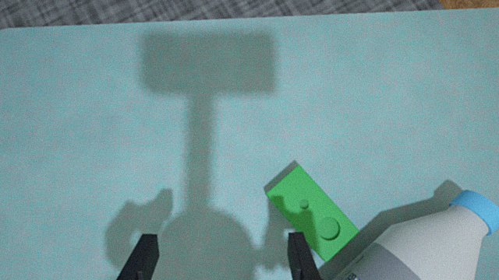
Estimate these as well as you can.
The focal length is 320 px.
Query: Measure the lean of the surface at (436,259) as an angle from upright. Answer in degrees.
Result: 72°
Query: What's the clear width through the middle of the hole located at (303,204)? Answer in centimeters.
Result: 0.7 centimetres
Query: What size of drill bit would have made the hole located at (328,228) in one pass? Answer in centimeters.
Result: 1.7 centimetres
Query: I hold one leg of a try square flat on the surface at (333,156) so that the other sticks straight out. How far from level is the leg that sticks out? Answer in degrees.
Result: 90°
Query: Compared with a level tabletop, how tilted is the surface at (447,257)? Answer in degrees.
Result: 27°
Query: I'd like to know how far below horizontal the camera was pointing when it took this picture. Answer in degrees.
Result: 79°
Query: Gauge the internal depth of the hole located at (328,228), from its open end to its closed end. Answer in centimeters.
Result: 0.5 centimetres
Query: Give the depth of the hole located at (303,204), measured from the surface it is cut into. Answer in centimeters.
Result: 0.4 centimetres
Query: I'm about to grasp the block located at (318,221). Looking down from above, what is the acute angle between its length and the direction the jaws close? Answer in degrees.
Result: 49°
